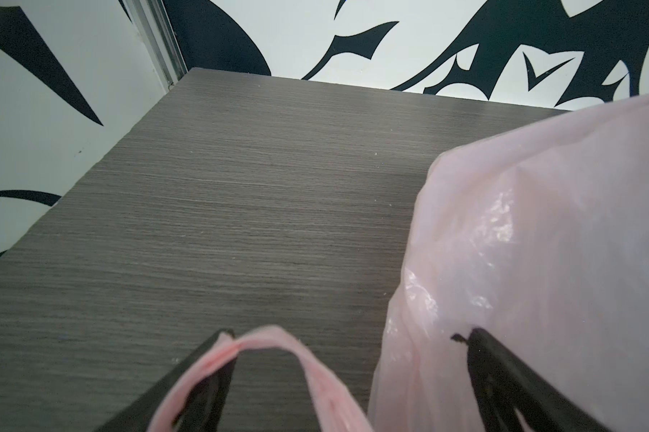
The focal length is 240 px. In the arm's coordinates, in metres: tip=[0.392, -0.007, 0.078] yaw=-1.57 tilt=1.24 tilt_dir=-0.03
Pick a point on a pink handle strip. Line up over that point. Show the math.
Pink handle strip: at (270, 336)
Going straight down, the gripper lands at: (333, 381)
Gap right in the image ≈ -0.040 m
Gap up in the image ≈ 0.021 m
Image right, in the arm's axes = (cos(yaw), sin(yaw)) = (cos(-1.57), sin(-1.57)) = (0.001, -1.000)
Image up, in the arm's axes = (-sin(yaw), cos(yaw)) = (1.000, 0.001)
Move = gap right · image right + gap up · image up = -0.040 · (0.001, -1.000) + 0.021 · (1.000, 0.001) = (0.021, 0.040) m
Target = tip + move = (0.392, -0.007) + (0.021, 0.040) = (0.413, 0.033) m
Distance to move = √(0.021² + 0.040²) = 0.045 m
Already lined up (within 0.02 m)? 0.045 ≥ 0.02, so no
